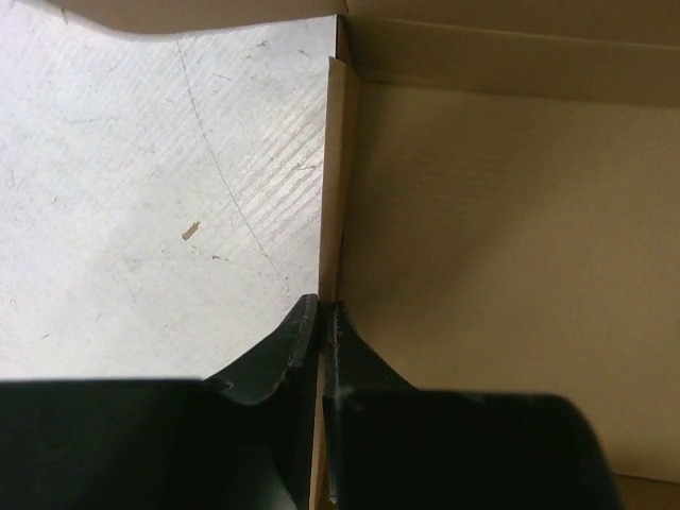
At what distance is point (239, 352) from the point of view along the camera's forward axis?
0.220 m

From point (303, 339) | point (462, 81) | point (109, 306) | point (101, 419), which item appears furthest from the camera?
point (109, 306)

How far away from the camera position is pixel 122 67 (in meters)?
0.181

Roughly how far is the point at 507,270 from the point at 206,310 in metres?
0.148

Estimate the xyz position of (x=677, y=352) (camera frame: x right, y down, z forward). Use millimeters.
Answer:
(158, 43, 192)

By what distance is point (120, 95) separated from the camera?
0.185m

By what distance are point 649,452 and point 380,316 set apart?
15.4cm

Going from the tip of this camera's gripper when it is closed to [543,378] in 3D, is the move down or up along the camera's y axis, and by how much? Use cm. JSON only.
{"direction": "down", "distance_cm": 4.2}

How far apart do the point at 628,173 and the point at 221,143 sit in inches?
6.87

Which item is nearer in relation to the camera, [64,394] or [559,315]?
[64,394]

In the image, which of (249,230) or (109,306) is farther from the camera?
(109,306)

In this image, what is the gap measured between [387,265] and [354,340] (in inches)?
3.72

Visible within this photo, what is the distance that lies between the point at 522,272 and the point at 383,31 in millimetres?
118

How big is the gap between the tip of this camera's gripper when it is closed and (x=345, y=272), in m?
0.049

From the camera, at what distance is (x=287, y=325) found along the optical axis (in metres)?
0.113

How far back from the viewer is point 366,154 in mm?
178

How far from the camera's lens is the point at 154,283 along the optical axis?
0.697 ft

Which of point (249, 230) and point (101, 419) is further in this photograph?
point (249, 230)

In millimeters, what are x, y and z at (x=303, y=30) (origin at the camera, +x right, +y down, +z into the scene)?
(-14, -94, 169)

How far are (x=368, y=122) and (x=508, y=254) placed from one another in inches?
3.35

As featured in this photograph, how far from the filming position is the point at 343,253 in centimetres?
19.3

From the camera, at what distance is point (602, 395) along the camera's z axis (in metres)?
0.203

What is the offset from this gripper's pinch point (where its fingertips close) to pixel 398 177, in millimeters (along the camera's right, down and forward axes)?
(31, -52, 31)

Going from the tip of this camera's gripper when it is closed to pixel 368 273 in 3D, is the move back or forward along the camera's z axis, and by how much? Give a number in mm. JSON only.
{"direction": "forward", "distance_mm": 45}

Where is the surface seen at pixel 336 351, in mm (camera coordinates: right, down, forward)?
(0, 21, 95)

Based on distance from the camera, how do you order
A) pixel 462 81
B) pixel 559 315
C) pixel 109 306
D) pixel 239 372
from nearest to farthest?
pixel 239 372 → pixel 462 81 → pixel 559 315 → pixel 109 306

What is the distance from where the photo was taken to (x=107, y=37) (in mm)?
178
